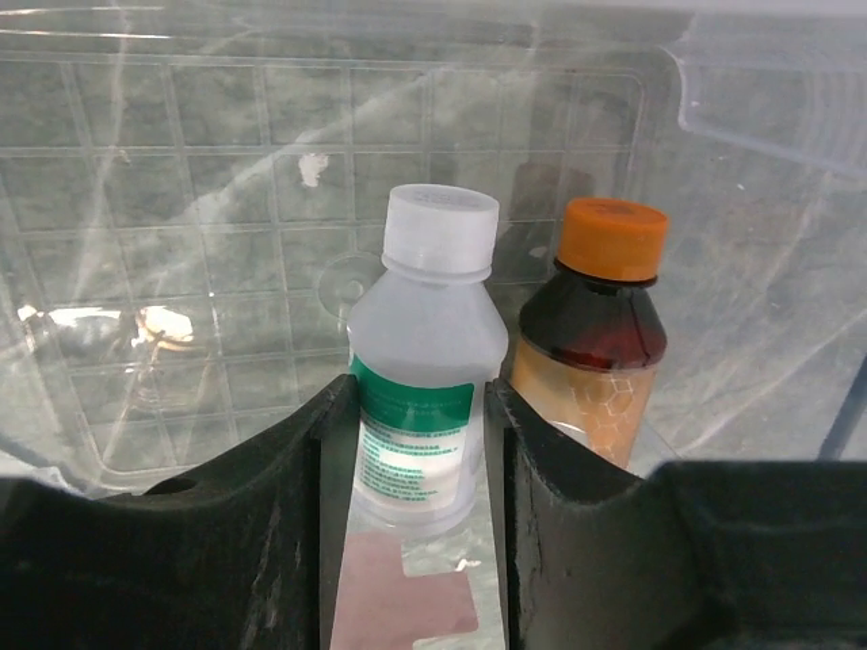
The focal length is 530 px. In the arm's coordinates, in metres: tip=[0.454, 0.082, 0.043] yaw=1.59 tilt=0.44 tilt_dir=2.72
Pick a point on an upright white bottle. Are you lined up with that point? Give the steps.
Upright white bottle: pixel (424, 354)
Spot straight below the gripper: (432, 381)
Gap right in the picture ≈ -0.005 m
Gap up in the picture ≈ 0.018 m
Picture right, in the arm's axes = (cos(yaw), sin(yaw)) = (cos(1.59), sin(1.59)) = (-0.019, 1.000)
Picture up, in the arm's axes = (-sin(yaw), cos(yaw)) = (-1.000, -0.019)
Move = gap right × picture right + gap up × picture up = -0.005 × (-0.019, 1.000) + 0.018 × (-1.000, -0.019) = (-0.018, -0.005) m
Target = tip + move = (0.454, 0.082) + (-0.018, -0.005) = (0.436, 0.077) m
Length of the move = √((-0.018)² + (-0.005)²) = 0.019 m
Lined up (within 0.02 m)? 0.019 < 0.02, so yes
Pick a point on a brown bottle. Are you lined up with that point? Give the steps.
Brown bottle: pixel (591, 354)
Spot straight below the gripper: (432, 381)
Gap right in the picture ≈ 0.044 m
Gap up in the picture ≈ 0.007 m
Picture right, in the arm's axes = (cos(yaw), sin(yaw)) = (cos(1.59), sin(1.59)) = (-0.019, 1.000)
Picture up, in the arm's axes = (-sin(yaw), cos(yaw)) = (-1.000, -0.019)
Move = gap right × picture right + gap up × picture up = 0.044 × (-0.019, 1.000) + 0.007 × (-1.000, -0.019) = (-0.008, 0.044) m
Target = tip + move = (0.454, 0.082) + (-0.008, 0.044) = (0.446, 0.126) m
Length of the move = √((-0.008)² + 0.044²) = 0.045 m
Lined up (within 0.02 m)? 0.045 ≥ 0.02, so no
